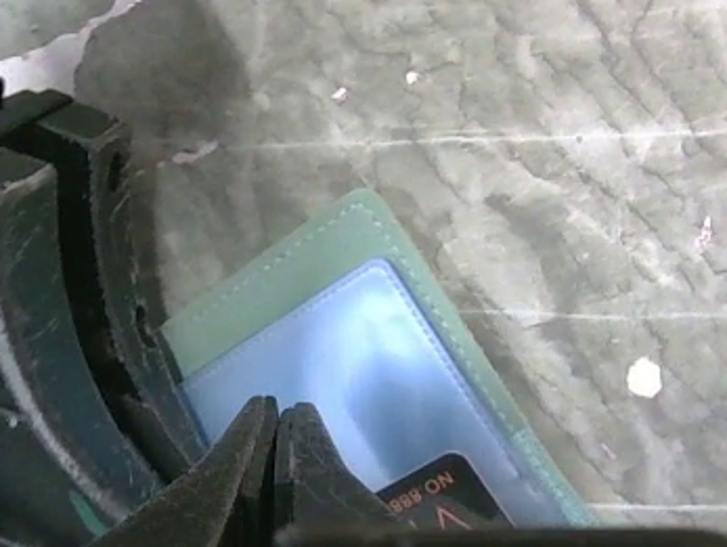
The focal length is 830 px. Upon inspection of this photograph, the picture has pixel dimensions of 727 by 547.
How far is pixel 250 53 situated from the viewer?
6.90 inches

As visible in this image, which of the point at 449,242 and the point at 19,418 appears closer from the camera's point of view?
the point at 19,418

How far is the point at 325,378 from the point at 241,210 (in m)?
0.04

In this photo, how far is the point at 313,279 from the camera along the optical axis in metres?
0.17

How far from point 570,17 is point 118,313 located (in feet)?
0.34

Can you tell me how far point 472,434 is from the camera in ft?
0.54

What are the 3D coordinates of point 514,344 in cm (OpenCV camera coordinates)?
(3.1, 1.5, 17.1)

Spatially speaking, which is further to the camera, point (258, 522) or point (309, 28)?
point (309, 28)

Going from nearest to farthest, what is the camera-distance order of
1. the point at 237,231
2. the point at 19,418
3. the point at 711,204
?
the point at 19,418 < the point at 711,204 < the point at 237,231

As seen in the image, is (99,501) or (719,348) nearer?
(99,501)

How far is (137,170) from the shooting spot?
185mm

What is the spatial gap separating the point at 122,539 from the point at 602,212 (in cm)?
11.4

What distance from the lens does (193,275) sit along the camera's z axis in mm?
186

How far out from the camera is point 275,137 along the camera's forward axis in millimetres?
177

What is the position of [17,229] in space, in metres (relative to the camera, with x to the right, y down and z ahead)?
(-0.049, -0.006, 0.115)

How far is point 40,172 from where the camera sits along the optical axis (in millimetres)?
120

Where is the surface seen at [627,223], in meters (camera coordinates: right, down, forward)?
(0.051, -0.010, 0.163)

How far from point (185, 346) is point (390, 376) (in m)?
0.05

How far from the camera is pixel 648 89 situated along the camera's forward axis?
0.16m

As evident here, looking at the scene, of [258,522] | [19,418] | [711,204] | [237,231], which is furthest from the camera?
[237,231]

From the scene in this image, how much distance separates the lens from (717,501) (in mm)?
166

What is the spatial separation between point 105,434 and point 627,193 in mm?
107

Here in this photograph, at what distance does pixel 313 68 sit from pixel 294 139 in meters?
0.01
